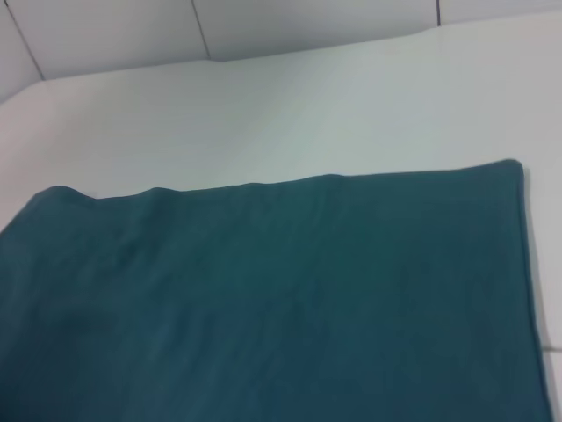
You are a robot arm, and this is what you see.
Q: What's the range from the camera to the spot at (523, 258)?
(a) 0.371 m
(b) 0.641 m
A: (a) 0.371 m
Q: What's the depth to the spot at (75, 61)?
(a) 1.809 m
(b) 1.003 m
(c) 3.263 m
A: (b) 1.003 m
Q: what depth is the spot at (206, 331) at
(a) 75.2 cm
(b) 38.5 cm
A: (b) 38.5 cm
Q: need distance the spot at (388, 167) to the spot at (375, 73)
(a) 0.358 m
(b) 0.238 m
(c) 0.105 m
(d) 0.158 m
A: (b) 0.238 m
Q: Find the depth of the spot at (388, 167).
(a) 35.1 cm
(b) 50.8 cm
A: (b) 50.8 cm
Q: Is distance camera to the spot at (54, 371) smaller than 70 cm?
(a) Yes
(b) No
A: (a) Yes
